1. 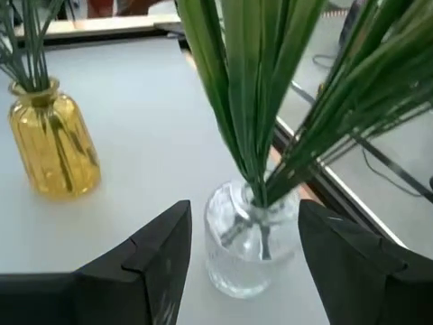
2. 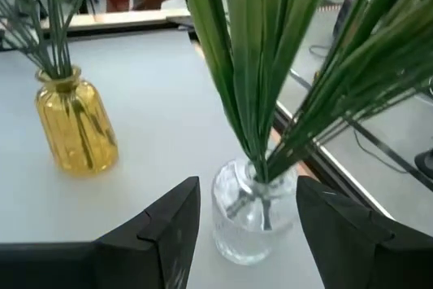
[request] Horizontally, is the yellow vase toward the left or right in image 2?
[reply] Left.
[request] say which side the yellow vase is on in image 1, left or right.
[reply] Left.
